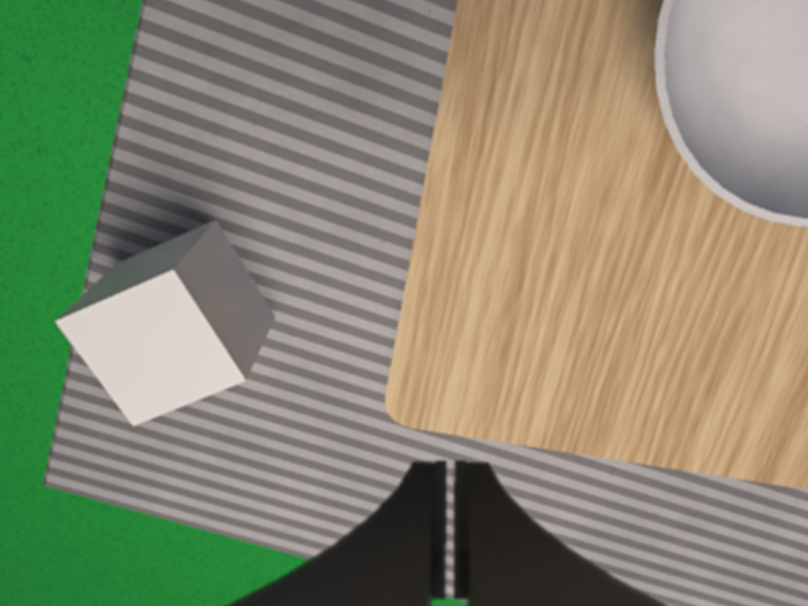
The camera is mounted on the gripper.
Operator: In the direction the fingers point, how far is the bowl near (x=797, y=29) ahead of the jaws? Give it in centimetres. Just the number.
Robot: 17.9
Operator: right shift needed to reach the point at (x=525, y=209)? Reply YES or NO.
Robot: YES
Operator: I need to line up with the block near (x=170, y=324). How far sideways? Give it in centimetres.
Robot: 9.7 to the left
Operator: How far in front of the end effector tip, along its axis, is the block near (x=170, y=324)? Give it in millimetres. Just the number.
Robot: 134
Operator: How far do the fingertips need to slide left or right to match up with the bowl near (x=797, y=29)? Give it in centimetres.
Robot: 12.1 to the right
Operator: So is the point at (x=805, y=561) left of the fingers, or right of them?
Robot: right
